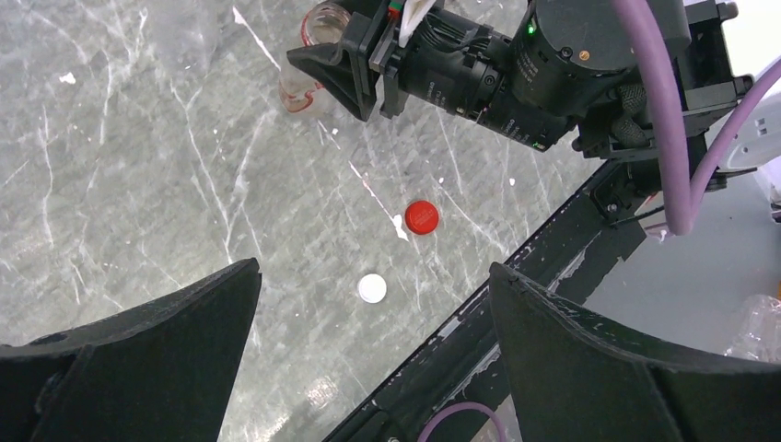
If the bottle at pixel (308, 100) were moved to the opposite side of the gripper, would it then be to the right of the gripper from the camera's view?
yes
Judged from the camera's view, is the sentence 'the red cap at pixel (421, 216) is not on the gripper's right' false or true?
false
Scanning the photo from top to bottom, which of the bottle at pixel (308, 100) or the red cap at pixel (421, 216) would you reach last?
the red cap
